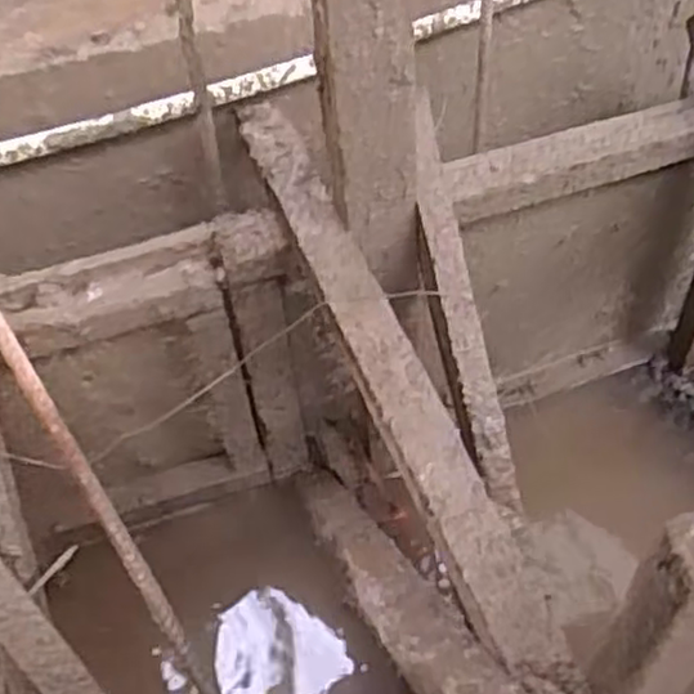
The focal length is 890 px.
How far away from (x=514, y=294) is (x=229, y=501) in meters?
0.45

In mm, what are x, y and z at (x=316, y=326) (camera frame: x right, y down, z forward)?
(-36, -24, 1047)

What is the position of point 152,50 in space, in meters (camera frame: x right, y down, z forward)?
(-0.193, -0.294, 0.891)

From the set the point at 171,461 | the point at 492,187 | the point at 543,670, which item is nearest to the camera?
the point at 543,670

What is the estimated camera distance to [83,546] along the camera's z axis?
1100mm

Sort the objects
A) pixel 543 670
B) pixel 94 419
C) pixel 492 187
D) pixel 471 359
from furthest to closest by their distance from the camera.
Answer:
pixel 94 419
pixel 492 187
pixel 471 359
pixel 543 670

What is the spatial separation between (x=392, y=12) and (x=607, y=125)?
387 mm

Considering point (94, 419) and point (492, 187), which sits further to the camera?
point (94, 419)

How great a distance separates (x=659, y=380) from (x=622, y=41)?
1.497 ft

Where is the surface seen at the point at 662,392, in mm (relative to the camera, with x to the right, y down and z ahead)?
(437, 63, 1225)

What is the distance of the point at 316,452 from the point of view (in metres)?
1.17

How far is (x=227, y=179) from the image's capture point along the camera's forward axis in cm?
104.5

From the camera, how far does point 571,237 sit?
1068mm

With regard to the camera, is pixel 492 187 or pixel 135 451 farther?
pixel 135 451

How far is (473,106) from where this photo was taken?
1.05 metres

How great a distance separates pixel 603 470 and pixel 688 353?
0.20 metres

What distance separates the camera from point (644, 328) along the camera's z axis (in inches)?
50.19

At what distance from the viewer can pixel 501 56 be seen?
3.438 ft

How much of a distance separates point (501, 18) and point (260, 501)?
0.65m

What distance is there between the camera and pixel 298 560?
1.14 meters

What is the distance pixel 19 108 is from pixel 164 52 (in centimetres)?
15.2

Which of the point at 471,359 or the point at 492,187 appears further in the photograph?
the point at 492,187

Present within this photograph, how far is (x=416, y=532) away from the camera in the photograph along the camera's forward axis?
44.39 inches
